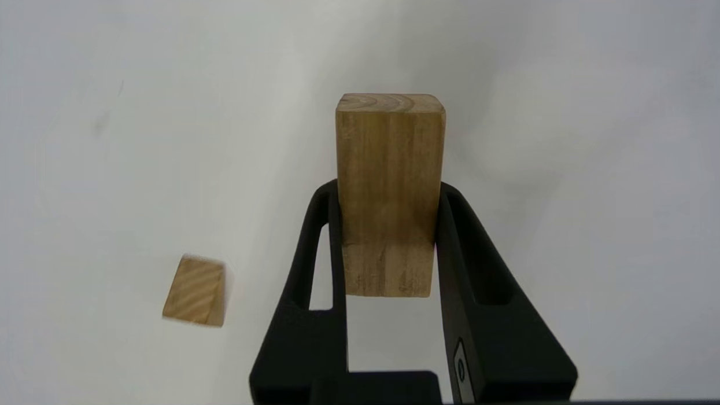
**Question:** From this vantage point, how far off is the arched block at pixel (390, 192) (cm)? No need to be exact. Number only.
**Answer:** 11

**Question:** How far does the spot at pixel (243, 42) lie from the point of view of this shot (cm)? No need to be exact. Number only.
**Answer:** 17

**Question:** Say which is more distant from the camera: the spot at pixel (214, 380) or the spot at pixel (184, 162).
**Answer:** spot at pixel (214, 380)

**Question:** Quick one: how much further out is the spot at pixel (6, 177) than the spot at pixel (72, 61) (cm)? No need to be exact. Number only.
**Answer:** 3

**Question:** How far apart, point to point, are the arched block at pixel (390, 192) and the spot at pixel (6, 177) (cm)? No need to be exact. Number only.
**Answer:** 22

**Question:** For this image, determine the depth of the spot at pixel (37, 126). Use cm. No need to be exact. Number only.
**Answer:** 19

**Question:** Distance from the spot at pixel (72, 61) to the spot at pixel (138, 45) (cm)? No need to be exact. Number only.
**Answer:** 4

